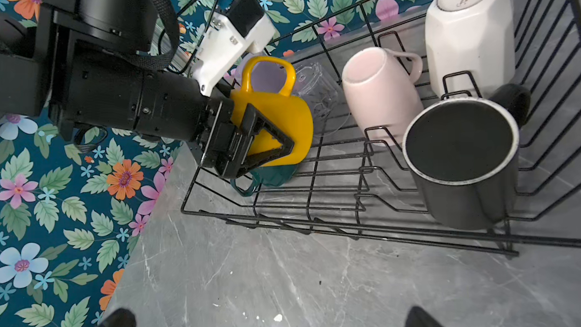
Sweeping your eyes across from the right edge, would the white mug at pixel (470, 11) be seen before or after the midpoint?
Before
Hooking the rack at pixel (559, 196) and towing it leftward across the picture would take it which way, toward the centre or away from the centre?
Toward the centre
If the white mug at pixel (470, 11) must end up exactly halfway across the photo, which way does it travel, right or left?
Left
